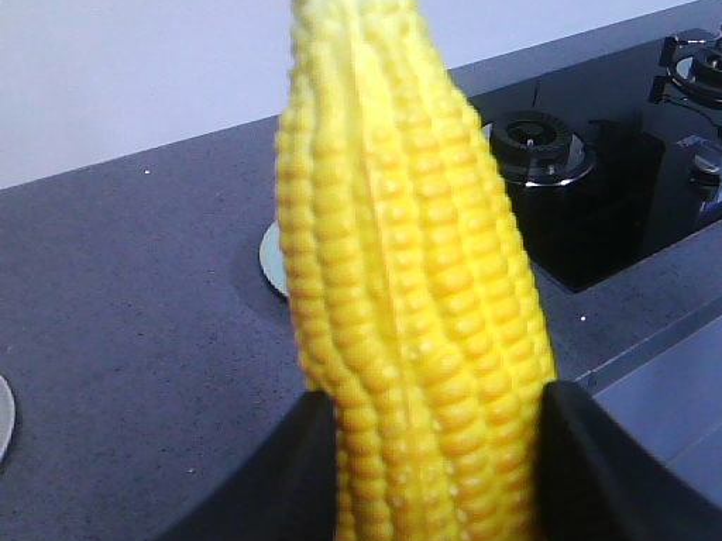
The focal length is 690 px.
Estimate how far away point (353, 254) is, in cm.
10.8
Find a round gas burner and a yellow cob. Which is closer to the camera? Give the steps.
Round gas burner: pixel (537, 150), depth ≈ 86.1 cm
Yellow cob: pixel (418, 314), depth ≈ 10.8 cm
Compare the depths: 10.8 < 86.1
Answer: yellow cob
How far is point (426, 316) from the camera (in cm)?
10.8
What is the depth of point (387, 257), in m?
0.107
